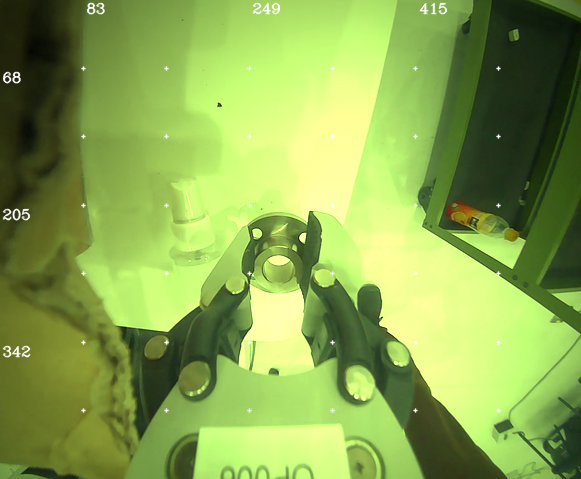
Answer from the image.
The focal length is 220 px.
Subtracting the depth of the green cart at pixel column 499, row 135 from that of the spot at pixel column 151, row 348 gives -52 cm.
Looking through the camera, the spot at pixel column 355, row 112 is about 14 cm away.
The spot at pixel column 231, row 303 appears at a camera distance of 8 cm.
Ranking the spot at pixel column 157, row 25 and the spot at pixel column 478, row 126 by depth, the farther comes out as the spot at pixel column 478, row 126.
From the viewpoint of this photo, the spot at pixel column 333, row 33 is 12 cm away.
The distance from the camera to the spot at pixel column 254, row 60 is 13 cm.
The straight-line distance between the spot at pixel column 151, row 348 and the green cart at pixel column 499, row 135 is 94 cm.
